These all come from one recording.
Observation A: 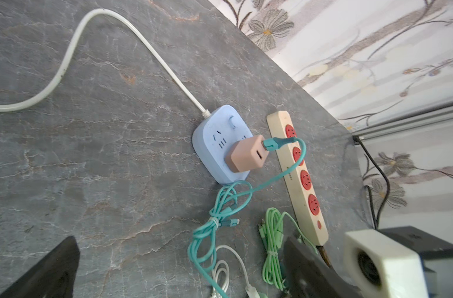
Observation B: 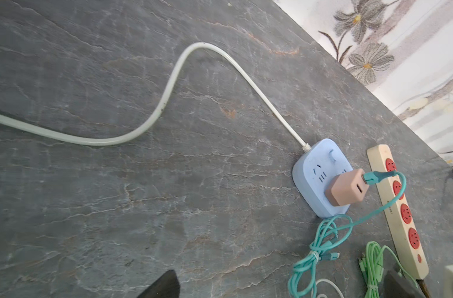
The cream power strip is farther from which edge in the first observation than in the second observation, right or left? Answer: Right
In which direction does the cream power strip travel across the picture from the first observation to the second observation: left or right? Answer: Right
